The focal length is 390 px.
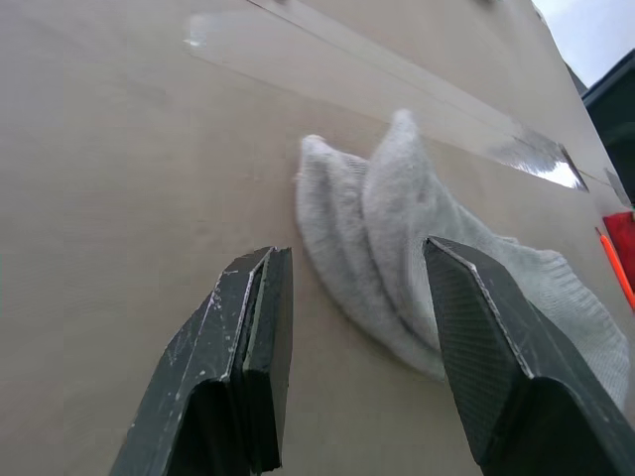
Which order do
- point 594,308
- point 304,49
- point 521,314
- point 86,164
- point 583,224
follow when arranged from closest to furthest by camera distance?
1. point 521,314
2. point 86,164
3. point 304,49
4. point 594,308
5. point 583,224

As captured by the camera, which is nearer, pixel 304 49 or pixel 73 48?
pixel 73 48

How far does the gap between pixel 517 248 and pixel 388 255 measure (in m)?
0.10

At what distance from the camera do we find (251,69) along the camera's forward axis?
14.2cm

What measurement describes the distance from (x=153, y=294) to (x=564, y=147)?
0.43 metres

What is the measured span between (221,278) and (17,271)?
0.04m

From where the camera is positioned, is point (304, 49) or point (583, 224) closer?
point (304, 49)

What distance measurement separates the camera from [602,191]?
16.45 inches

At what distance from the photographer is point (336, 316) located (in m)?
0.12

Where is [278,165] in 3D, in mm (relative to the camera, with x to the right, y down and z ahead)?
(-13, -24, 129)

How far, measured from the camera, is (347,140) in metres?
0.16

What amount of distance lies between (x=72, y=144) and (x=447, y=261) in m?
0.09

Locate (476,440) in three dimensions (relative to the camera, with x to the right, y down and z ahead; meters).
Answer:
(0.027, 0.035, 0.065)

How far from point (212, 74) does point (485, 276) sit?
107 millimetres

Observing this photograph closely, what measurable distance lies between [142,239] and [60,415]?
0.04m

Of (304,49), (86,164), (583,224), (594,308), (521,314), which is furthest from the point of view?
(583,224)

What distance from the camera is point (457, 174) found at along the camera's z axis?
0.22m

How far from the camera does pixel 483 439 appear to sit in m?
0.06

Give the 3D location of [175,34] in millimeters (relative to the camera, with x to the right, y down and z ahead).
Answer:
(-47, -66, 127)

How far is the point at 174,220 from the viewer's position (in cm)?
10.2

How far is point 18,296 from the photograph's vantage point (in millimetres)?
76

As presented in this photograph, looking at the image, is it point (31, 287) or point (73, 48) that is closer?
point (31, 287)

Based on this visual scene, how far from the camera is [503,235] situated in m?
0.20
